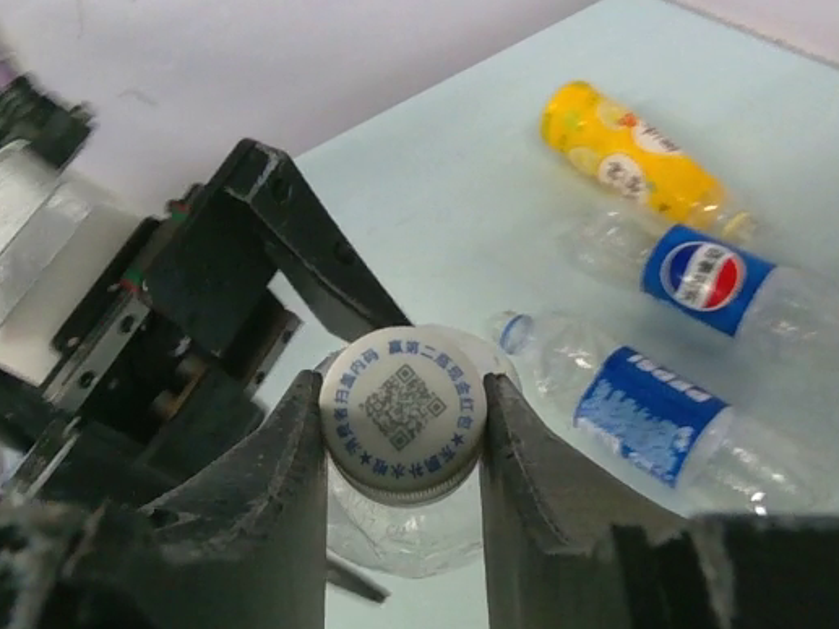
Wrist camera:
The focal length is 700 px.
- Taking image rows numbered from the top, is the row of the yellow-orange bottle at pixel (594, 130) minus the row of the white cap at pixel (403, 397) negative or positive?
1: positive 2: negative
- 2
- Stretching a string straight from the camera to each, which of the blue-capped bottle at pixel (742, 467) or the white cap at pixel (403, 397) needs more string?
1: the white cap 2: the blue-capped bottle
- 2
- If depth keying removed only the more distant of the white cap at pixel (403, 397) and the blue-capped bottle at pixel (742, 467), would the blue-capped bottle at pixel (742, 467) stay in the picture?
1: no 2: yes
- 1
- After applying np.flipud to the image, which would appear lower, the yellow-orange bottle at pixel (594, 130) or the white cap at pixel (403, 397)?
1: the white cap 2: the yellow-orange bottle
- 2
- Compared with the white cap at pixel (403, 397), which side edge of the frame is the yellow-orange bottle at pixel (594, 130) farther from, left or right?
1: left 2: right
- 1
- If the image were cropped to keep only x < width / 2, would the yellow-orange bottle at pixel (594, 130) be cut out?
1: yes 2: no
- 1
